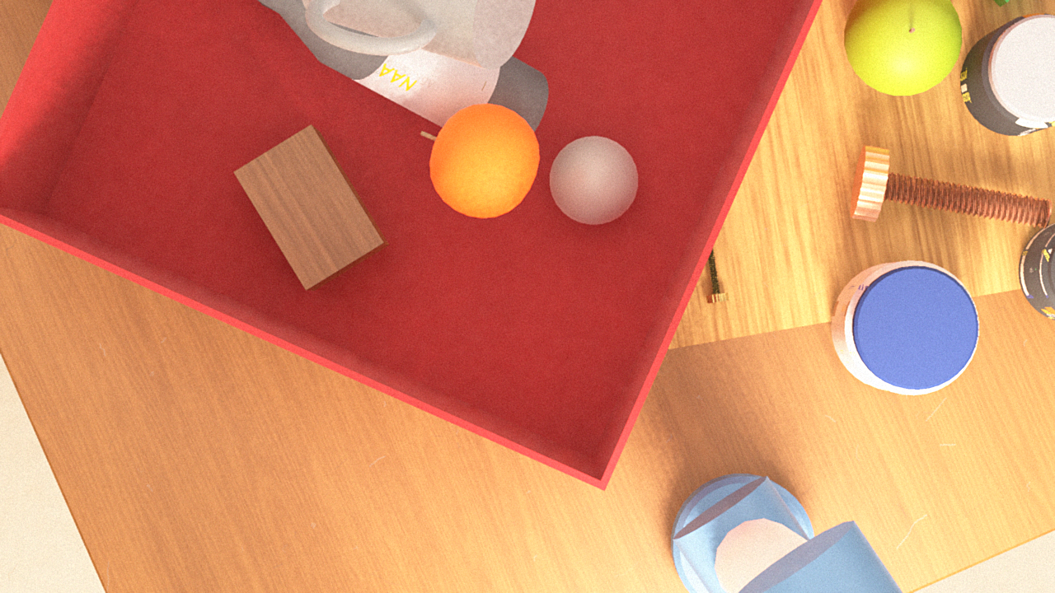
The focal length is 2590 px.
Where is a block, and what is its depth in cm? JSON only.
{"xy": [311, 208], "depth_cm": 162.2}
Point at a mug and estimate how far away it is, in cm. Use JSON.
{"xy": [425, 27], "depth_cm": 144.0}
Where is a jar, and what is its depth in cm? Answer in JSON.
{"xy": [905, 327], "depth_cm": 159.2}
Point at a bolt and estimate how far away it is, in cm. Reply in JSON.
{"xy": [936, 194], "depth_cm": 166.1}
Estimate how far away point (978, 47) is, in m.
1.646
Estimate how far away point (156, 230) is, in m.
1.690
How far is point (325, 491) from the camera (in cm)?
169.2
